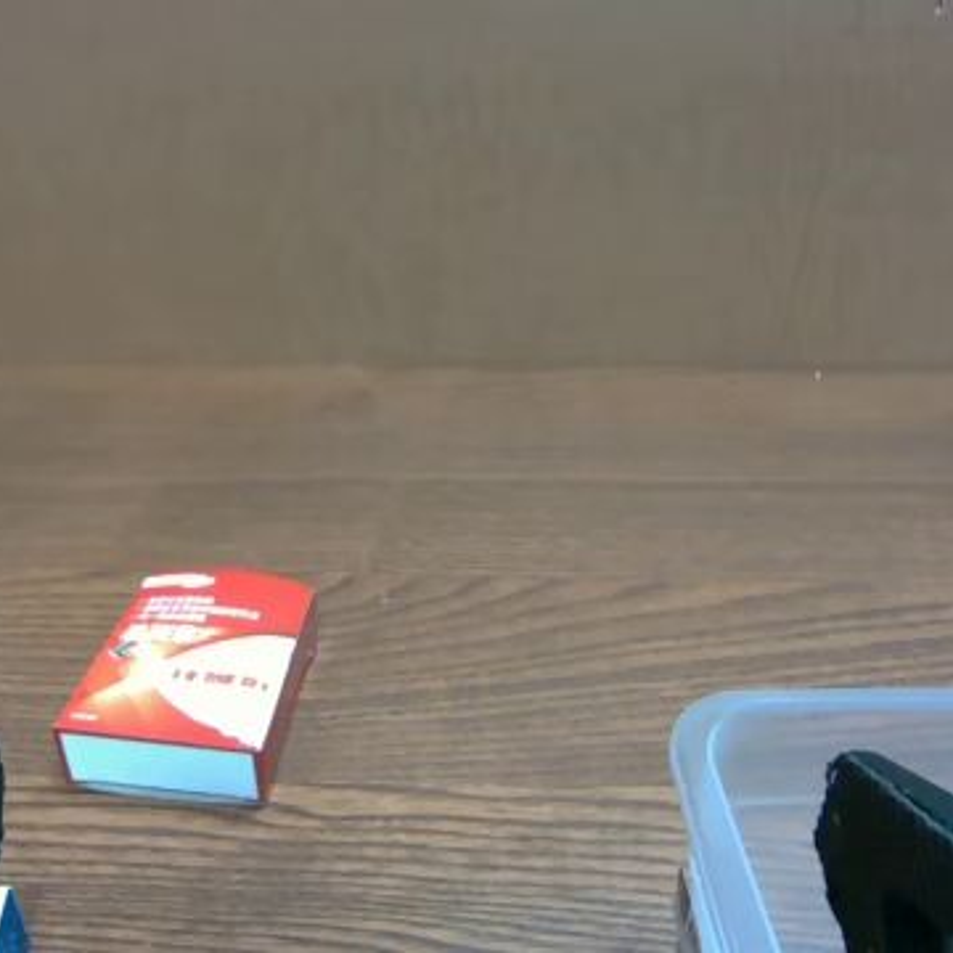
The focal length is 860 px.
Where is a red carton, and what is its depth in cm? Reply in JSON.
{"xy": [173, 724], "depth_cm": 28.3}
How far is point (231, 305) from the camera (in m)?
0.603
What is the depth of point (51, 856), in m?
0.275
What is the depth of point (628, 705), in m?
0.331
